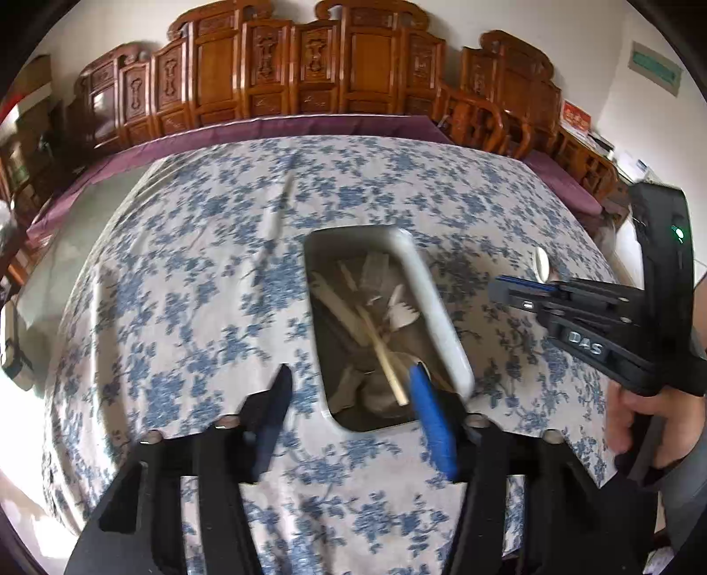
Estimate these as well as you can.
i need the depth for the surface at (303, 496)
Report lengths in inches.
7.3 in.
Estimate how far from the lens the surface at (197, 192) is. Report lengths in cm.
41.4 cm.
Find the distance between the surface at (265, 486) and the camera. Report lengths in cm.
18.6 cm.
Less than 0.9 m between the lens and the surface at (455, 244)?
Yes.
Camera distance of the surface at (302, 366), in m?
0.255 m.
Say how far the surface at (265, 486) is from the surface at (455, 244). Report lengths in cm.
38.2 cm.
